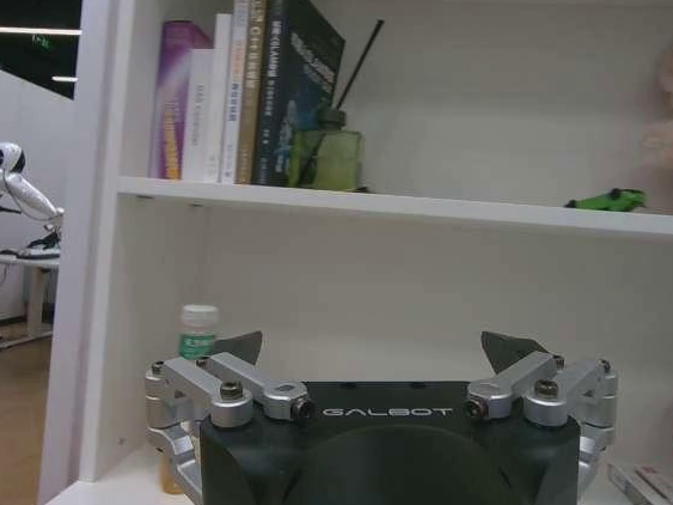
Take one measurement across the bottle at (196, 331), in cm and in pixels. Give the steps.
True size ≈ 3.8 cm
Endpoints: (181, 331), (216, 333)
Apparent size = √((216 - 181)² + (333 - 331)²) = 35 px
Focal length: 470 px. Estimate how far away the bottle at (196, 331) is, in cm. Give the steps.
Distance from the camera = focal length · true size / apparent size = 470 · 3.8 / 35 = 51.0 cm
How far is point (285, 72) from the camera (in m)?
0.57
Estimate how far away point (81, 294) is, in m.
0.79
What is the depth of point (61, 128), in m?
4.25
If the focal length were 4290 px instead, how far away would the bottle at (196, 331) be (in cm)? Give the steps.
Distance from the camera = focal length · true size / apparent size = 4290 · 3.8 / 35 = 465.8 cm
